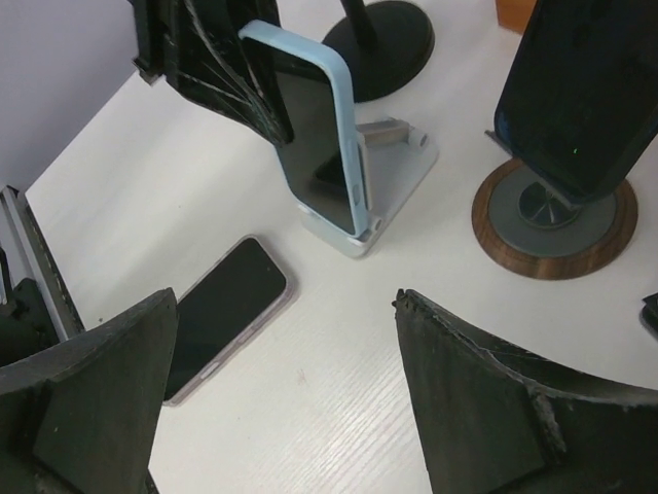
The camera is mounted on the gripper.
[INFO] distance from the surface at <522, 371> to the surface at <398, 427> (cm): 22.1
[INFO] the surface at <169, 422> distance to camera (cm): 34.8
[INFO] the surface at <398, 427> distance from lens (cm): 28.4
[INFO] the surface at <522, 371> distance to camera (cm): 8.3
